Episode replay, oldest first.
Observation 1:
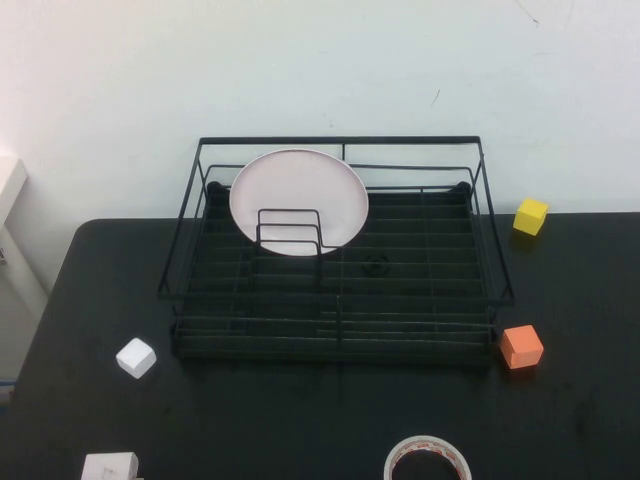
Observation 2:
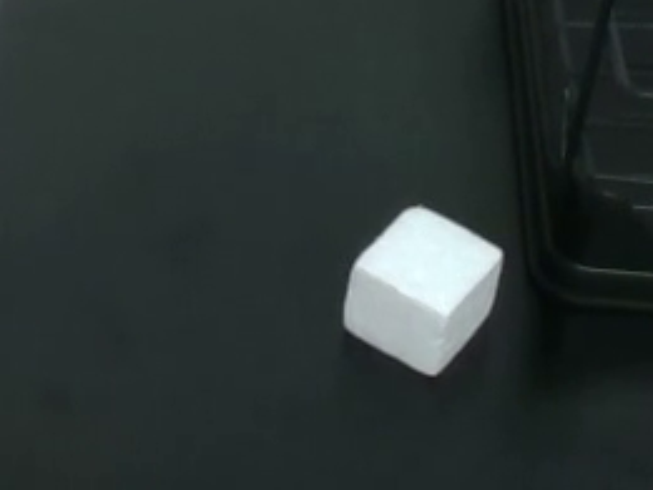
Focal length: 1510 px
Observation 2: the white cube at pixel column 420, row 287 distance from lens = 481 millimetres
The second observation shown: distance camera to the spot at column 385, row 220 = 542 millimetres
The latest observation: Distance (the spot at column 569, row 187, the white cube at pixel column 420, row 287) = 69 millimetres
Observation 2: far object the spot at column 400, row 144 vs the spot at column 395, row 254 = The spot at column 400, row 144
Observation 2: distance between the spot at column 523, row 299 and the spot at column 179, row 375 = 121 millimetres
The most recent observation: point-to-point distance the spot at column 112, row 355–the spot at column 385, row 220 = 114 millimetres
